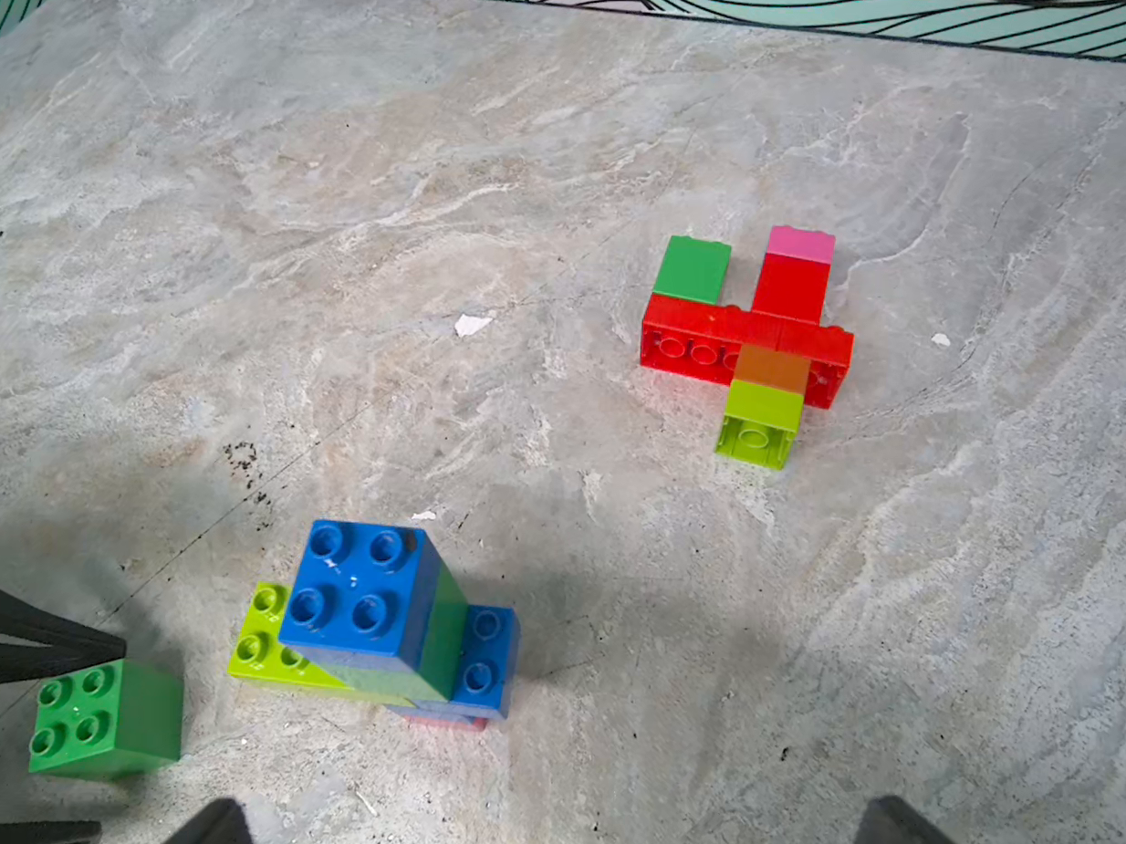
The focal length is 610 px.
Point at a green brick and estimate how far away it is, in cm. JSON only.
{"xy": [106, 710], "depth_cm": 23.6}
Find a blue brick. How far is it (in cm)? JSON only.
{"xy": [489, 634], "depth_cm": 20.9}
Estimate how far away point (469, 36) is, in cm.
49.6
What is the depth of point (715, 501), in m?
0.290
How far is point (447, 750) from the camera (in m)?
0.248
